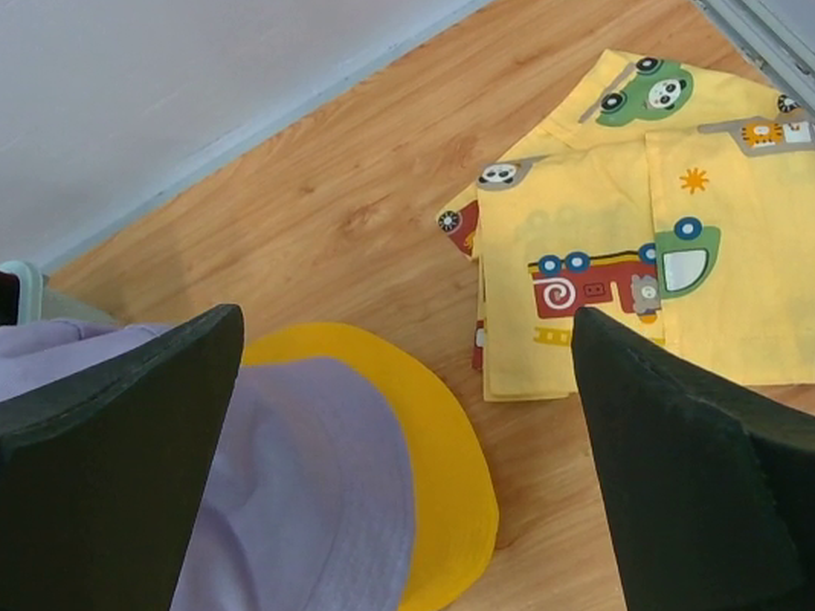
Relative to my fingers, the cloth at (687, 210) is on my right.
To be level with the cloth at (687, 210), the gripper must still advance 22.0 cm.
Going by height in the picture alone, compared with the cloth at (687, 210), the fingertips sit lower.
